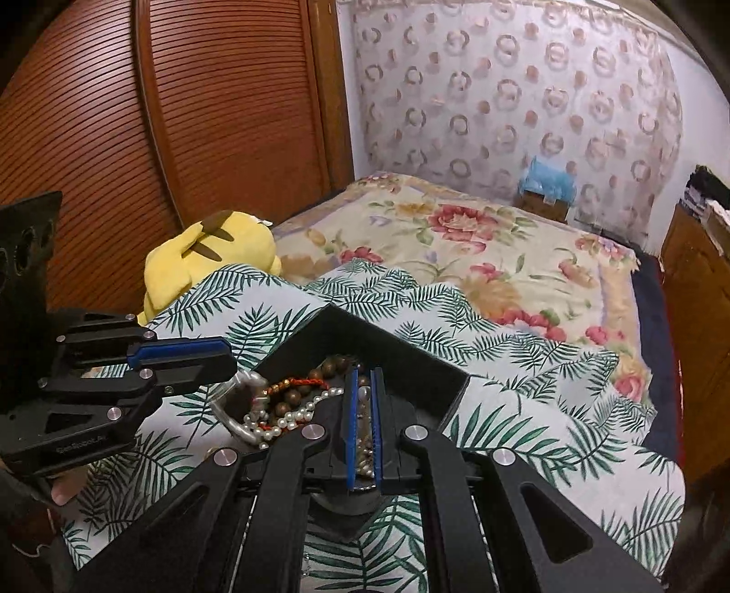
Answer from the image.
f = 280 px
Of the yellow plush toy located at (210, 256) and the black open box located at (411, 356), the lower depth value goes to the black open box.
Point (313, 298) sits 0.32 m from the camera.
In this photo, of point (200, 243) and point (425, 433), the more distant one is point (200, 243).
